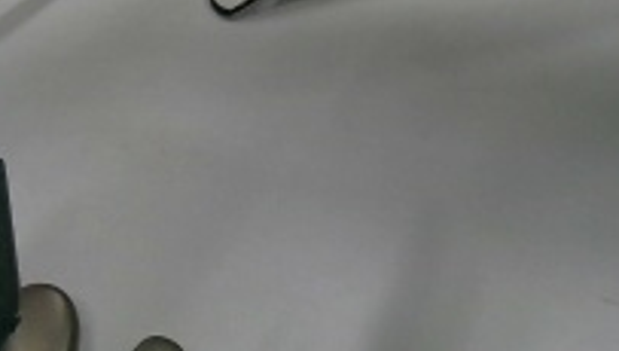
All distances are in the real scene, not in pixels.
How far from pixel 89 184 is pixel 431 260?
97mm

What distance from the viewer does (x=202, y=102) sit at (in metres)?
0.211

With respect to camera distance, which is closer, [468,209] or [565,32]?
[468,209]

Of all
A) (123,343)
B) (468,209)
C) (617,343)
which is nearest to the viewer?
(123,343)

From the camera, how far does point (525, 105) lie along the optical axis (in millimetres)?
233

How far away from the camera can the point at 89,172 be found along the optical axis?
186 mm

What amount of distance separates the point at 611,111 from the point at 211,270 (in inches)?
6.05

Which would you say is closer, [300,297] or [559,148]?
[300,297]

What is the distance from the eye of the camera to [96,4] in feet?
0.772

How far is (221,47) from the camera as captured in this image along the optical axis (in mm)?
230

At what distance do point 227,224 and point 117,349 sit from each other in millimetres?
45

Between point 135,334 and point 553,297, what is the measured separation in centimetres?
11.0

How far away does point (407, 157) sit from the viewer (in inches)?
8.22

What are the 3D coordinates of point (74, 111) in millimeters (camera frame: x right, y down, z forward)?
(-73, -20, 200)

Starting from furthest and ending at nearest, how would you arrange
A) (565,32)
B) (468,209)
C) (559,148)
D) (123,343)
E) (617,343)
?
(565,32) → (559,148) → (468,209) → (617,343) → (123,343)

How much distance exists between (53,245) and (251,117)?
2.87 inches

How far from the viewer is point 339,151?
0.676 feet

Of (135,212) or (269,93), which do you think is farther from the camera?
(269,93)

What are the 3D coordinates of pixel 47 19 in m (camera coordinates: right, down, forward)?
(-0.093, -0.055, 0.226)

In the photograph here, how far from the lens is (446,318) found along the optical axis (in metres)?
0.174

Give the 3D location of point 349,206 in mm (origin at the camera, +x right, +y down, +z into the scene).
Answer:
(11, 9, 193)

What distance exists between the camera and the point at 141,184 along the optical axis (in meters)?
0.186

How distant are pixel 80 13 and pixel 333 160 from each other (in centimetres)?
10.8
